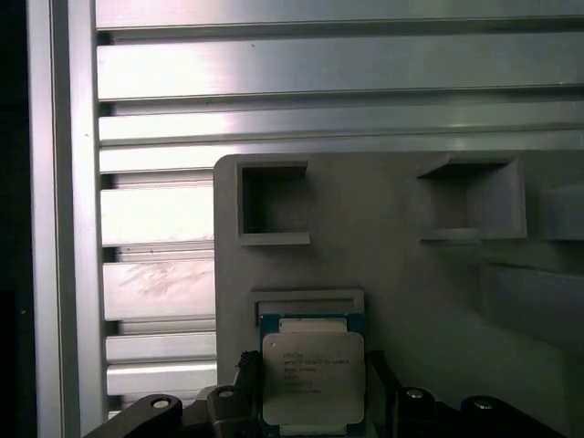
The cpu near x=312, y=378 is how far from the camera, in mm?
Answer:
Somewhere near 148 millimeters.
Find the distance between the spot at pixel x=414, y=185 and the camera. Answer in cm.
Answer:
It's 19 centimeters away.
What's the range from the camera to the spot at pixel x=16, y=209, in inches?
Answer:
The spot at pixel x=16, y=209 sits about 8 inches away.
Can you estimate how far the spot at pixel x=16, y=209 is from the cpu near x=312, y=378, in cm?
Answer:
That's roughly 18 centimeters.
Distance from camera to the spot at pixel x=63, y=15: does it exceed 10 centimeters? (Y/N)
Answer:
Y
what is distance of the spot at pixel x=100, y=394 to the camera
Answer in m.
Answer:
The depth is 0.19 meters.
